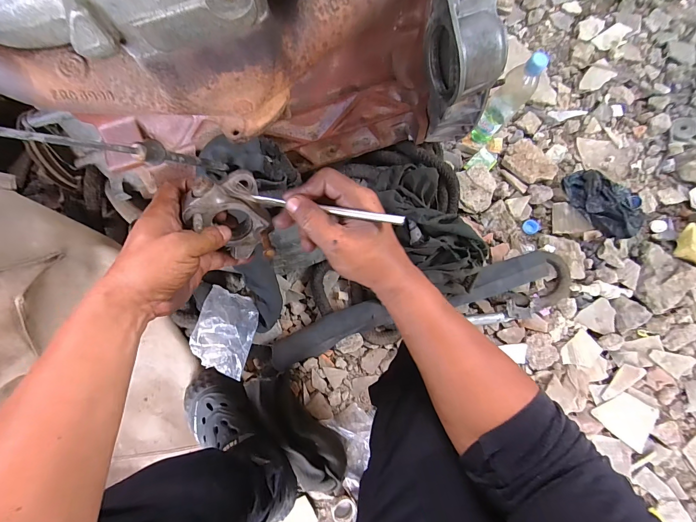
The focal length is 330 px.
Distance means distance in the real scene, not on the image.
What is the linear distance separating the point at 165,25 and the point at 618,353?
0.90 meters

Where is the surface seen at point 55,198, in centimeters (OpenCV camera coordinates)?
(-64.9, -13.9, 72.4)

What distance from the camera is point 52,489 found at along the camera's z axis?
0.18 metres

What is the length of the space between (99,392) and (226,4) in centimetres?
26.2

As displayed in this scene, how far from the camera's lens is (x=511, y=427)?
254 millimetres

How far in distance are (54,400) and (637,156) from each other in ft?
3.67

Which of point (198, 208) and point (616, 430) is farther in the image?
point (616, 430)

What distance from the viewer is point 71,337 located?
22.4 cm

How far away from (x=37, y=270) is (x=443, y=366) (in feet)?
1.93

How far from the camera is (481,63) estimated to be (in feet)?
1.31

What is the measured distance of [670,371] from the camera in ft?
2.22

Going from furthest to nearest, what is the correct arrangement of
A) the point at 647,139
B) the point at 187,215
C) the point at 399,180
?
1. the point at 647,139
2. the point at 399,180
3. the point at 187,215

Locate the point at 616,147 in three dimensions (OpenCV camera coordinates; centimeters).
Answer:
(65.4, -27.6, 79.4)

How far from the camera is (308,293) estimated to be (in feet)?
2.21

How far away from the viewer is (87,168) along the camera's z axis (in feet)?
1.80

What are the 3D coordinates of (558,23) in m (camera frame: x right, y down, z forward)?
(0.557, -0.627, 0.862)

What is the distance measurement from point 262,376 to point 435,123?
521mm

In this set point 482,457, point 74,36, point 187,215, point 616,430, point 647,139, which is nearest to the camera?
point 74,36

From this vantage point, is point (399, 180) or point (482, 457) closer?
point (482, 457)

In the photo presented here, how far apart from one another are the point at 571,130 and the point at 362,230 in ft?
2.67

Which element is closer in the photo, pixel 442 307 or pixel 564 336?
pixel 442 307

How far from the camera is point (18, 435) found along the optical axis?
0.19 m

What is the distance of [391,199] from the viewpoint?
1.863 feet
